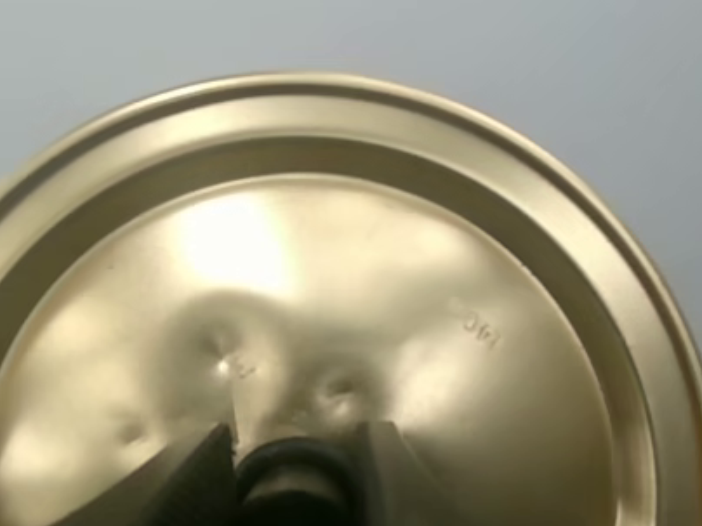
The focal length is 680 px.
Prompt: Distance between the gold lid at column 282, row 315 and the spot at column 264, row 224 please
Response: Around 21 mm, point to point.

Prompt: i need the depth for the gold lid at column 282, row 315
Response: About 150 mm from the camera.

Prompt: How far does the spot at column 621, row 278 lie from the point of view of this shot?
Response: It's about 149 mm away.

